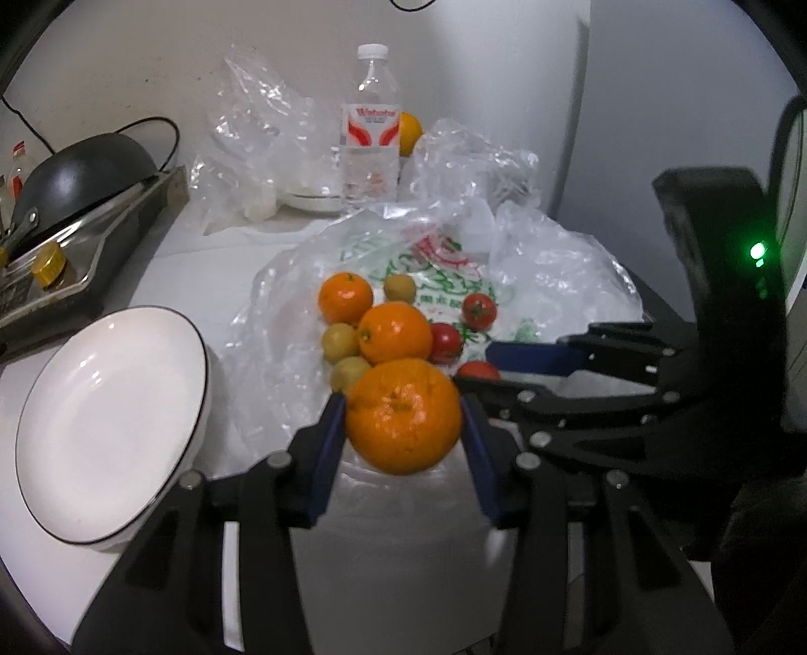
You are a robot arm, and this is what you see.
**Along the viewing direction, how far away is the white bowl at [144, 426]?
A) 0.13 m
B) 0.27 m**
A

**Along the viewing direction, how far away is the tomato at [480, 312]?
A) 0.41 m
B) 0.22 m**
B

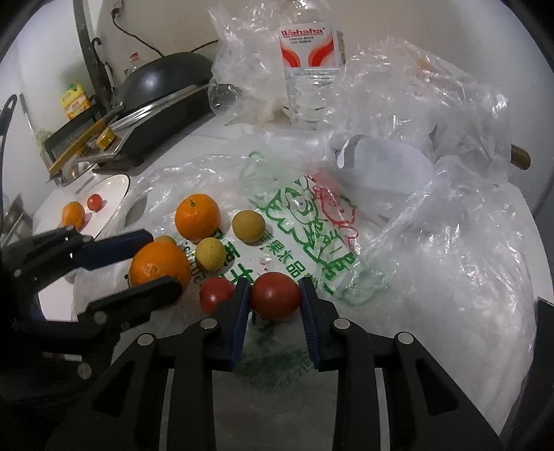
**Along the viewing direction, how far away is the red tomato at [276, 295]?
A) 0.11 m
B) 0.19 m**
A

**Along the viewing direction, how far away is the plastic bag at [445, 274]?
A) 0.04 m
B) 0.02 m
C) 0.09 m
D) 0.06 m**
C

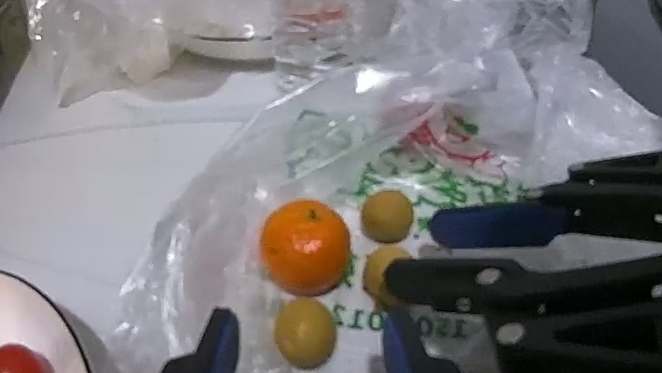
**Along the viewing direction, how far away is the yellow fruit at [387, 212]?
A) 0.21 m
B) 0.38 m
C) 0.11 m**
A

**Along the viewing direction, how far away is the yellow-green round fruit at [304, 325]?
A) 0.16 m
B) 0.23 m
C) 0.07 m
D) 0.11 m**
A

